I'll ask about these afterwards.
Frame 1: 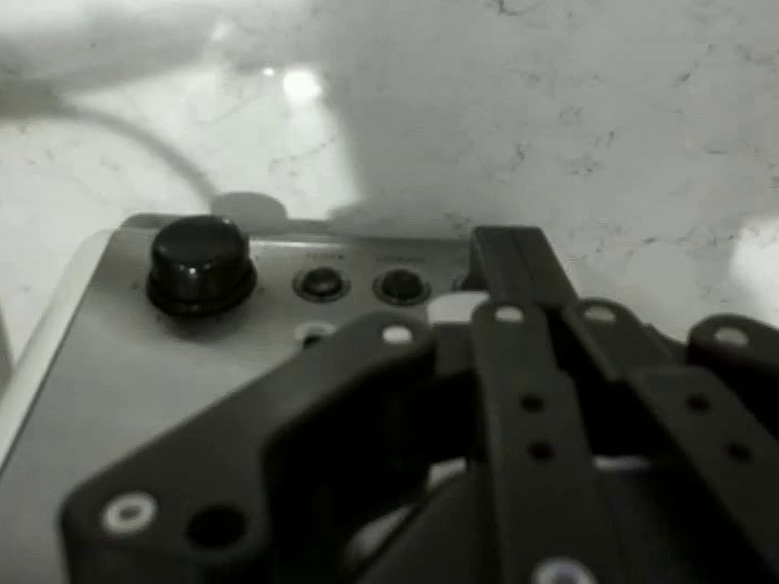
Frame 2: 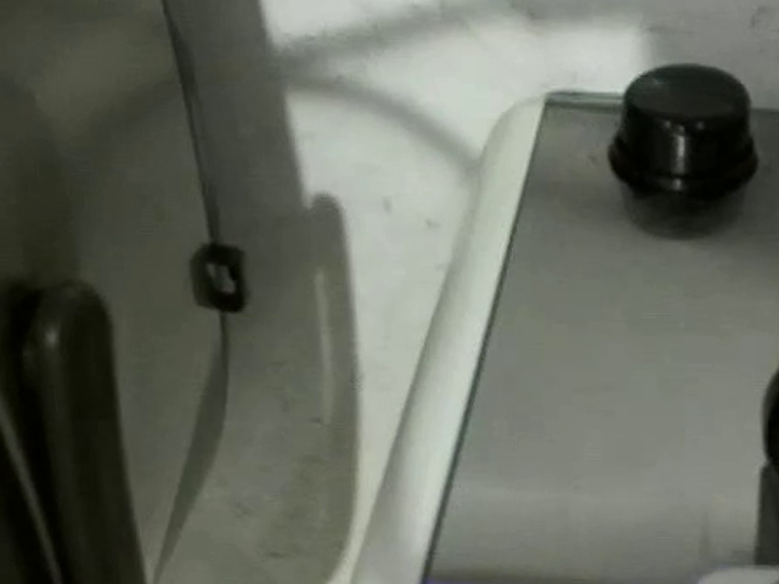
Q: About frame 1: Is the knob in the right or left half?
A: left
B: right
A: A: left
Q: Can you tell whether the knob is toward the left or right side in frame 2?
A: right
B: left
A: A: right
